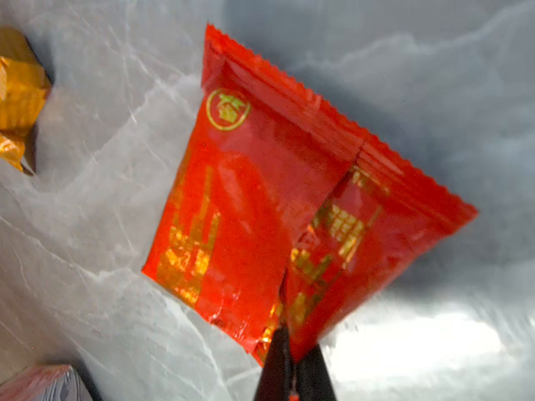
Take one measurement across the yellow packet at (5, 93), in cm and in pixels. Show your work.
Physical size ≈ 6.7 cm
Edges: (3, 158), (8, 26)
Size in the image = √((8 − 3)² + (158 − 26)²) = 132 px
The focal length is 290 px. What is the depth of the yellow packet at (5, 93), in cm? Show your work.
Depth = focal length × physical size ÷ size in the image = 290 × 6.7 ÷ 132 = 14.7 cm
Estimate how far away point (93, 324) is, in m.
0.199
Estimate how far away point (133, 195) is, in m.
0.143
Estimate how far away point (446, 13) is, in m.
0.070
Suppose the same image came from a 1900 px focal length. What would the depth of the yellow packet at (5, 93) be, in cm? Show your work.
Depth = focal length × physical size ÷ size in the image = 1900 × 6.7 ÷ 132 = 96.4 cm
